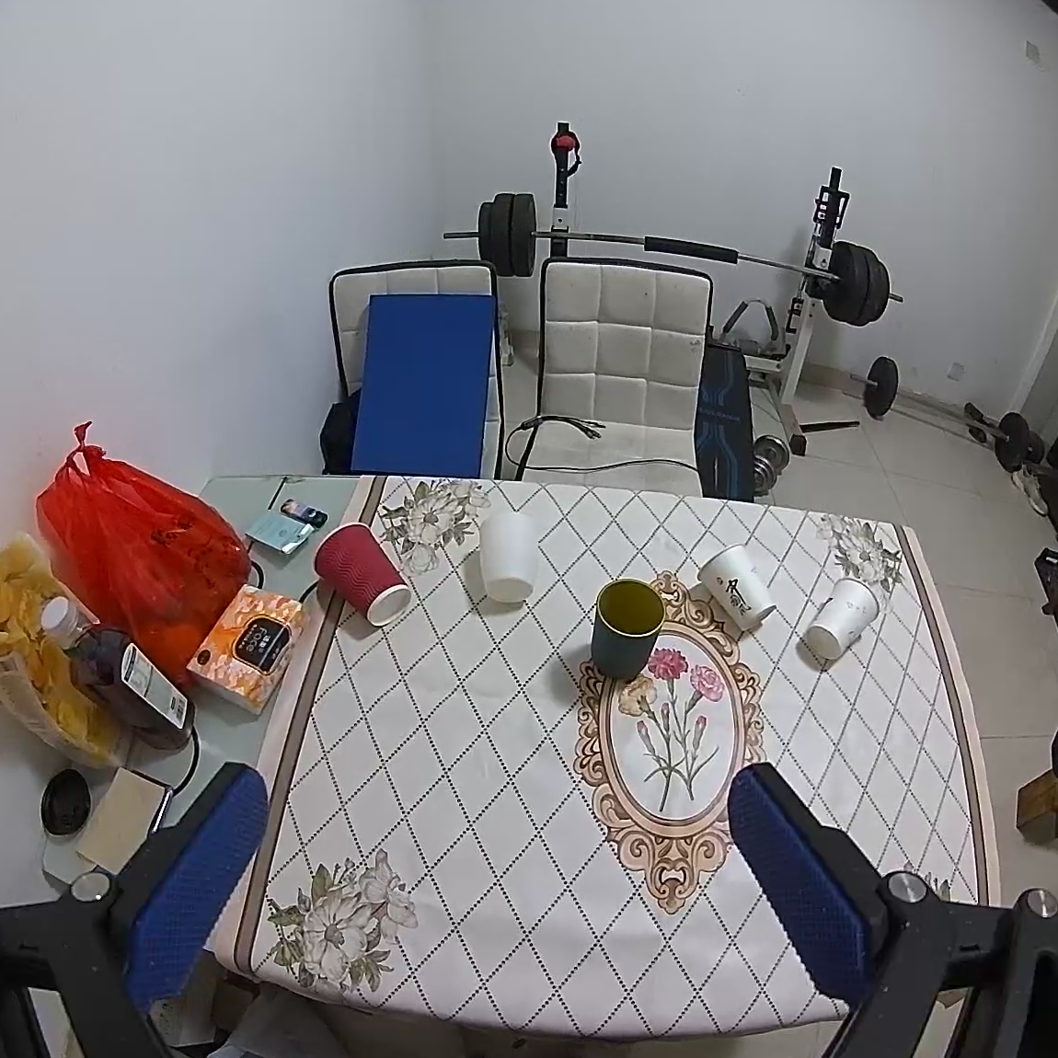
In the frame, the plain white cup near x=509, y=556 relative to the orange box near x=251, y=648 is on the right.
Vertical direction in the photo, the bottle to the barbell rack near x=812, y=270: up.
Distance to the camera of the plain white cup near x=509, y=556, compared with the barbell rack near x=812, y=270: closer.
